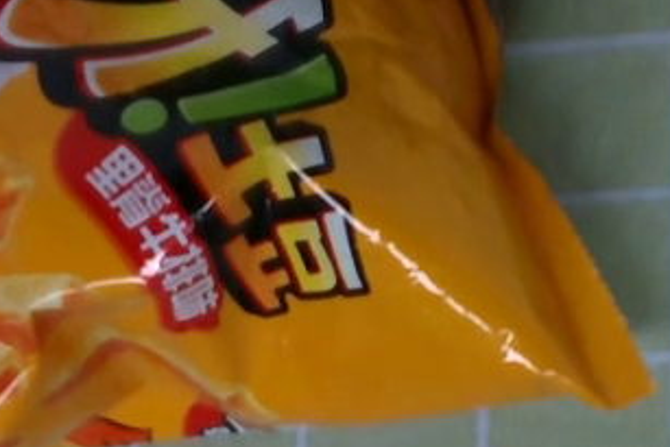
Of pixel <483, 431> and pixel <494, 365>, pixel <494, 365> is higher.
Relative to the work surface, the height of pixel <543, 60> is 0.0 cm.
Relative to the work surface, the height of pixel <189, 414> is 2.1 cm.
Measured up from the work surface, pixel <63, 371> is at 6.8 cm.
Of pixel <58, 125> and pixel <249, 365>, pixel <249, 365> is lower.
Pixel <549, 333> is 4.3 cm above the work surface.
